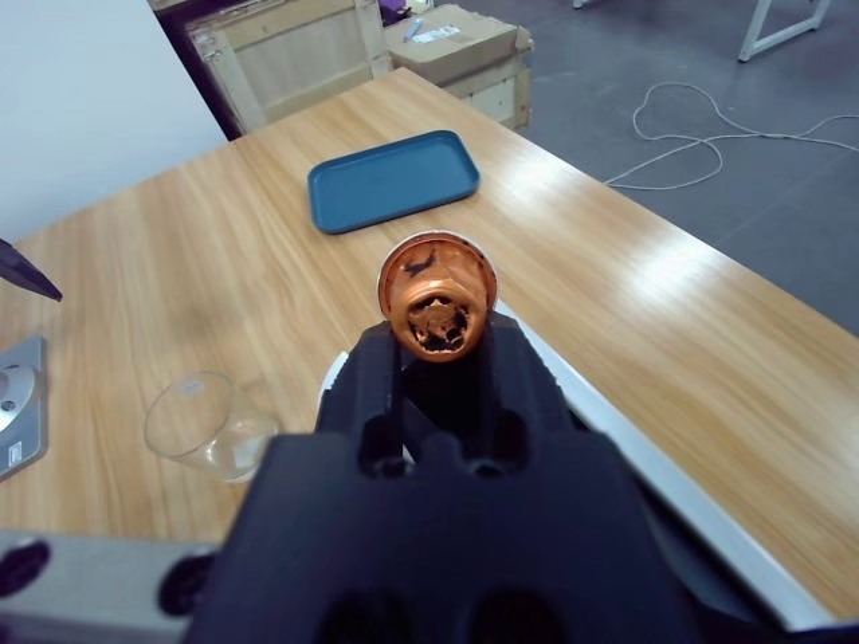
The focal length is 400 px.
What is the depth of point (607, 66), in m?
2.282
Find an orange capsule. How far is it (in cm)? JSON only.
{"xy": [446, 305], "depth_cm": 10.3}
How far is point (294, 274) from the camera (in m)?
0.512
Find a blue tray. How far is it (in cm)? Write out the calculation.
Location: (419, 173)
Edges: (311, 203), (469, 159)
Size in pixels = √((469 - 311)² + (203 - 159)²) = 164 px
Real size ≈ 24.6 cm
Depth = focal length · real size / size in pixels = 400 · 24.6 / 164 = 60.0 cm
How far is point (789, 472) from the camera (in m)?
0.303
